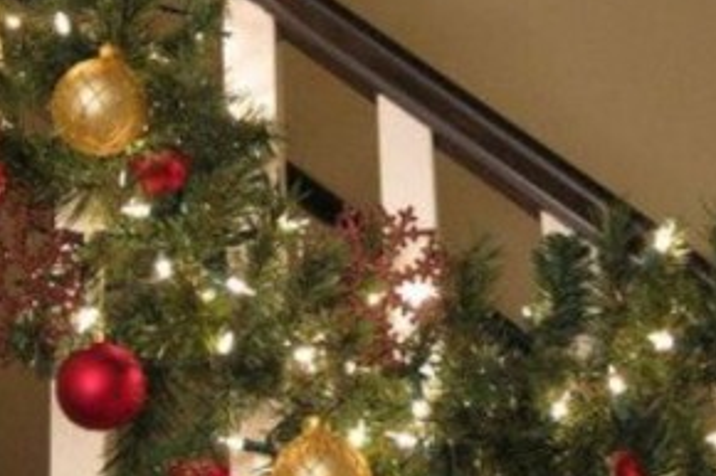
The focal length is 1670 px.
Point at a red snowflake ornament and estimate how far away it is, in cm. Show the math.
Pixel: (16, 279)
Edges: (6, 198), (28, 358)
Span in the image = √((28 − 6)² + (358 − 198)²) = 162 px
Physical span ≈ 11.8 cm
Depth = focal length × physical span / span in the image = 1670 × 11.8 / 162 = 121.6 cm
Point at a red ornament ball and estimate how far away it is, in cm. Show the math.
Pixel: (102, 385)
Edges: (55, 393), (146, 383)
Span in the image = √((146 − 55)² + (393 − 383)²) = 92 px
Physical span ≈ 6.3 cm
Depth = focal length × physical span / span in the image = 1670 × 6.3 / 92 = 114.4 cm
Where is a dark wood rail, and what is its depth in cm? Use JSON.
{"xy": [403, 82], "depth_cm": 130.7}
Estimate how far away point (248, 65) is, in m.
1.32
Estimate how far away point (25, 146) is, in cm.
124.0
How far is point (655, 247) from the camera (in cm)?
125.4
